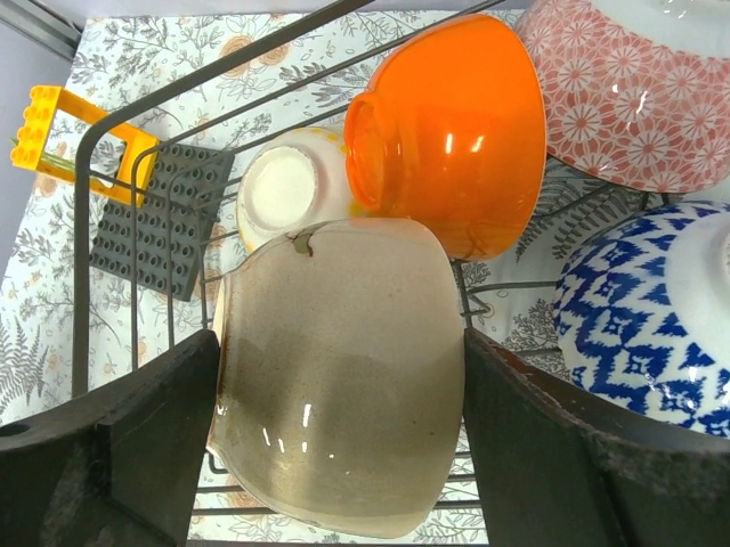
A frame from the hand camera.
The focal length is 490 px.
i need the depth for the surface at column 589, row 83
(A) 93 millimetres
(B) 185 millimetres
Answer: (B)
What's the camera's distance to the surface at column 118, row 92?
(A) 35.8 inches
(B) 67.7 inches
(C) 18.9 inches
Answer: (C)
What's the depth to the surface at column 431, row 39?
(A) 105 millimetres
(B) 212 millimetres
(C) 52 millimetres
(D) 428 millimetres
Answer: (B)
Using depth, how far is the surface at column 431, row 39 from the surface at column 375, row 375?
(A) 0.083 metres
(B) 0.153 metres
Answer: (B)
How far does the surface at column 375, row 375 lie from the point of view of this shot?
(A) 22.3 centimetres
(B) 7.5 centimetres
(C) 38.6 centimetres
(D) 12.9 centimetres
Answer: (D)
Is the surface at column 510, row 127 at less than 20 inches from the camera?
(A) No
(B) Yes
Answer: (B)
